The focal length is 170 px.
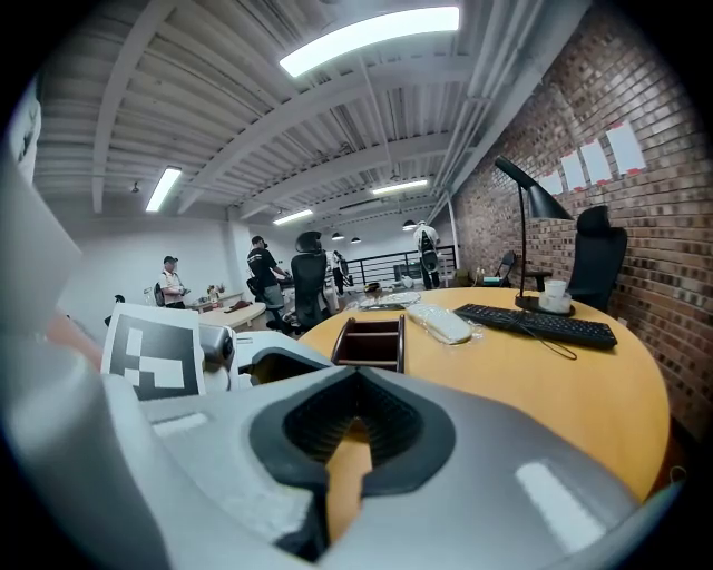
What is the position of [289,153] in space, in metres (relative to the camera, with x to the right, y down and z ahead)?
(-1.188, -2.245, 2.354)

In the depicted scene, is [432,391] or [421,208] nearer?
[432,391]

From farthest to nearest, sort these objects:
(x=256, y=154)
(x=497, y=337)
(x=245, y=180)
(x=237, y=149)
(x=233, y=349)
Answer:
1. (x=245, y=180)
2. (x=256, y=154)
3. (x=237, y=149)
4. (x=497, y=337)
5. (x=233, y=349)

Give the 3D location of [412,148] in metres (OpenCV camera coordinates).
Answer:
(0.974, -2.405, 2.454)

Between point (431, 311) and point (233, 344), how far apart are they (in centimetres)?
53.7

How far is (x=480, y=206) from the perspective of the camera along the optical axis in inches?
104.38

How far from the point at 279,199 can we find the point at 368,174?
85.83 inches

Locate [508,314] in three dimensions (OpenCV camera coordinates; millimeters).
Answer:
(422, 88, 375)

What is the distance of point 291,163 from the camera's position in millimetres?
2665

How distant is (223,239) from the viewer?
3.49m

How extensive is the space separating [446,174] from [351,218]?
2.87 m

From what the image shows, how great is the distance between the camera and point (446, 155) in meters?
2.38

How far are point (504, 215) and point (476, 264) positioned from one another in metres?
1.58

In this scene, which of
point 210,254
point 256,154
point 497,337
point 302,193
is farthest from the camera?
point 302,193

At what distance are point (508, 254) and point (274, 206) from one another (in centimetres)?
483.8

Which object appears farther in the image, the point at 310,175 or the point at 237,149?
the point at 310,175

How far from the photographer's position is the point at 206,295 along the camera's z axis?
9.914ft

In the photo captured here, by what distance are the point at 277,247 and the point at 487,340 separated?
520.1cm

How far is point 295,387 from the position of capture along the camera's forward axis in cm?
7.0

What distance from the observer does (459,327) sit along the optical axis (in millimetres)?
391

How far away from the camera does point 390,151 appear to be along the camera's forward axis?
2562 millimetres

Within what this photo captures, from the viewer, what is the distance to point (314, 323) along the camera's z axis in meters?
1.47
